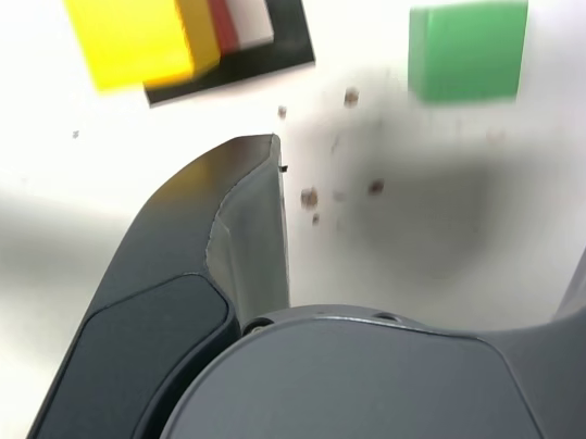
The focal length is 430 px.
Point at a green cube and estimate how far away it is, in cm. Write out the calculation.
Position in the image: (466, 47)
Edges: (409, 53), (522, 49)
Apparent size = √((522 − 409)² + (53 − 49)²) = 113 px
True size ≈ 4.9 cm
Depth = focal length × true size ÷ apparent size = 430 × 4.9 ÷ 113 = 18.6 cm
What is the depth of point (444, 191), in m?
0.247
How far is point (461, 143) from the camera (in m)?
0.234
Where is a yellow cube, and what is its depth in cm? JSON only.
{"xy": [140, 17], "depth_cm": 14.7}
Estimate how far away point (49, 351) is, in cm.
33.7
